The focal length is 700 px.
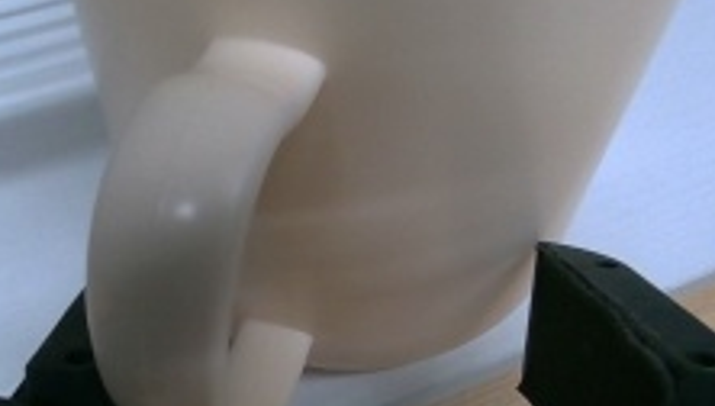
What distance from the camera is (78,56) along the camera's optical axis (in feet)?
0.57

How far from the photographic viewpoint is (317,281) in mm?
91

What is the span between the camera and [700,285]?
0.15m

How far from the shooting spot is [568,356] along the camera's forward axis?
8.8 cm

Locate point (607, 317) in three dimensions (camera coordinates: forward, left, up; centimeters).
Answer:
(8.2, -2.8, -1.3)

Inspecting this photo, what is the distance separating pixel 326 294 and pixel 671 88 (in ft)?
0.41

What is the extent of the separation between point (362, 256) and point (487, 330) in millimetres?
47

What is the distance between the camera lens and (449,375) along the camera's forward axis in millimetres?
132

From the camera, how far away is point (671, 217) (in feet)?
0.51

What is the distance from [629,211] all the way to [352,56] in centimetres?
10.9

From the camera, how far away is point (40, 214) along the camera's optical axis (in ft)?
0.47

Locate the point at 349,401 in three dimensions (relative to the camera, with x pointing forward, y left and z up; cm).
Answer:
(12.9, 0.2, -3.7)

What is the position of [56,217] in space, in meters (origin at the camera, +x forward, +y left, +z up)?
(0.144, 0.064, -0.003)

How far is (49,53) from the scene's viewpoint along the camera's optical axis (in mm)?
173

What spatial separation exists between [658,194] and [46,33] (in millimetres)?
153

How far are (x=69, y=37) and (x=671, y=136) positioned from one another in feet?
0.49

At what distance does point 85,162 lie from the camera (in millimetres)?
153
